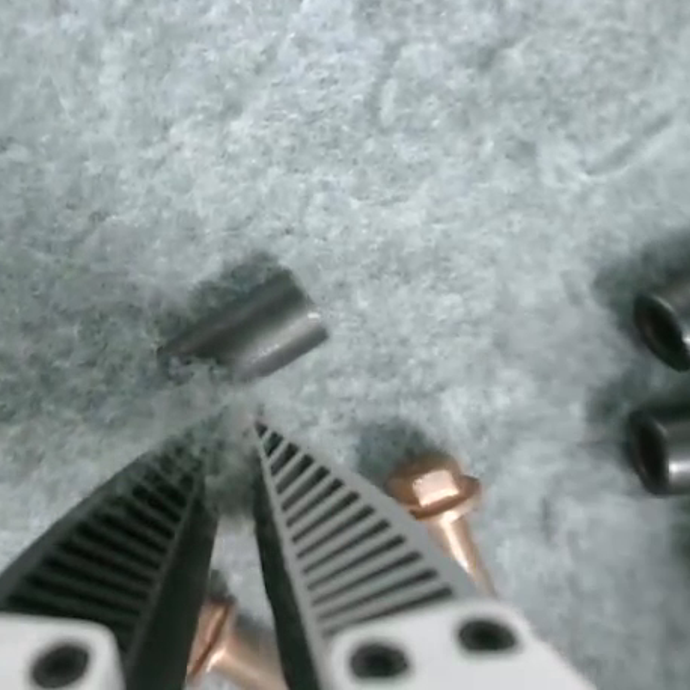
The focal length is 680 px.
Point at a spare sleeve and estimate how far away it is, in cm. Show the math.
Pixel: (253, 326)
Edges: (223, 305), (264, 373)
Apparent span = √((264 - 223)² + (373 - 305)²) = 79 px
Actual span ≈ 1.7 cm
Distance from the camera = focal length · actual span / apparent span = 680 · 1.7 / 79 = 14.6 cm
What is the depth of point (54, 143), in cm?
15.6
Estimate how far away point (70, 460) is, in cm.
15.4
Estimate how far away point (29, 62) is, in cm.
15.8
